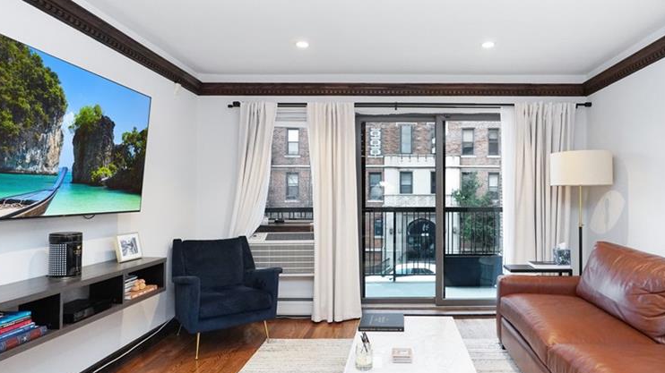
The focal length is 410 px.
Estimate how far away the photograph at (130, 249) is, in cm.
279.5
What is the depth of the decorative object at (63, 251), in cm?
228.7
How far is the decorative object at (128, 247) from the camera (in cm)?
279.5
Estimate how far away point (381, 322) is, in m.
2.663
